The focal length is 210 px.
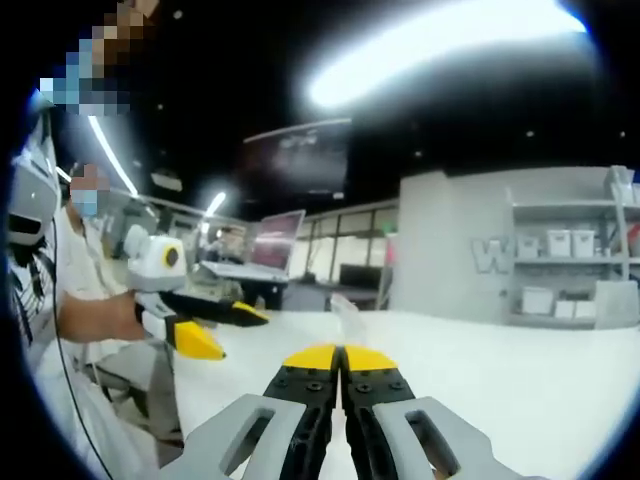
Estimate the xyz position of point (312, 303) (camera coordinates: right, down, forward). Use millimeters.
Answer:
(-252, 647, 2421)

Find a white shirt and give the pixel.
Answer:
(71, 291)

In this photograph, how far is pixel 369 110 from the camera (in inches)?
83.97

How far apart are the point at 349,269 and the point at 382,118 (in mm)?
2369

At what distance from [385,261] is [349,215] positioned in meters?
2.029

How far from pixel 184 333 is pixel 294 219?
2.136 ft

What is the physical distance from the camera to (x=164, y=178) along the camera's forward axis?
3507 mm

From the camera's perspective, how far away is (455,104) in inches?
64.45

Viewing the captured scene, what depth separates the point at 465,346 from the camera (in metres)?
0.488

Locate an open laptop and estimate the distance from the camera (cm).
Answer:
(262, 250), 87.8 cm

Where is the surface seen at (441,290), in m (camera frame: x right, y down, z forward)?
(1.475, 0.581, 2.615)

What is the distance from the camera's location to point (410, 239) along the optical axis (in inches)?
120.20

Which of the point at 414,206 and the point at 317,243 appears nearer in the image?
the point at 414,206

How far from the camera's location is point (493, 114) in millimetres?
1495

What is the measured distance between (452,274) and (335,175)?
8.286ft

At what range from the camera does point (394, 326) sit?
76.2 centimetres

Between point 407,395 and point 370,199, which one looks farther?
point 370,199

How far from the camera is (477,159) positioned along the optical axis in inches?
89.98

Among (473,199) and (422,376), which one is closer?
(422,376)
